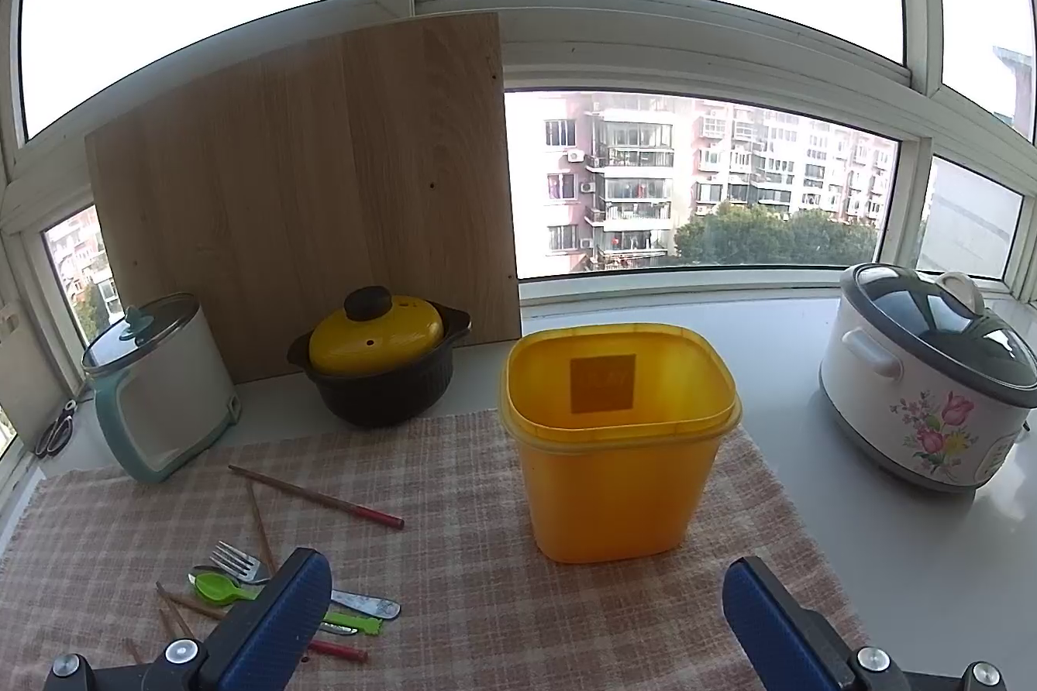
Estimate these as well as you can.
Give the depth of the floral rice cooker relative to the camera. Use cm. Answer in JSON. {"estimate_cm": 29.9}
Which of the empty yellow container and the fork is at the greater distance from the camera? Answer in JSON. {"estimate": "fork"}
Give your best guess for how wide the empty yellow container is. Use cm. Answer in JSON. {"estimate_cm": 12.8}
